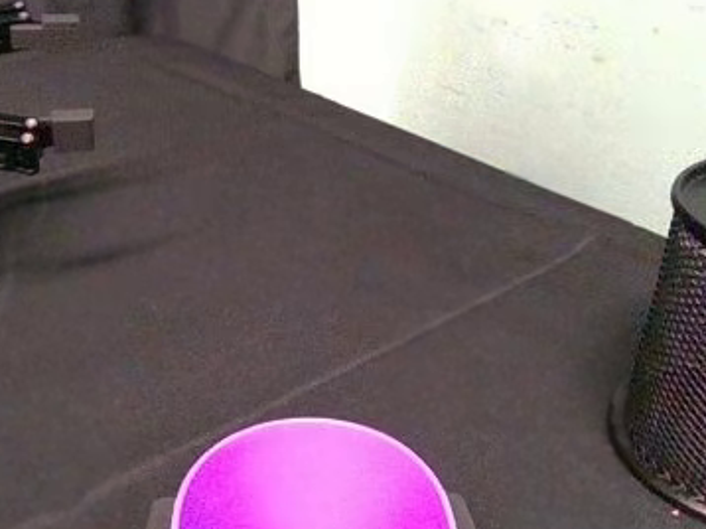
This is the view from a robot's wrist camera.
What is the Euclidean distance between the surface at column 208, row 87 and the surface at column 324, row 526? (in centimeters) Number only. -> 55.4
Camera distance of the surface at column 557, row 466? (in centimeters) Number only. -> 29.0
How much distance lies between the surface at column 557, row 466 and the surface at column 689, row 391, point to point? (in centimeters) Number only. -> 5.5
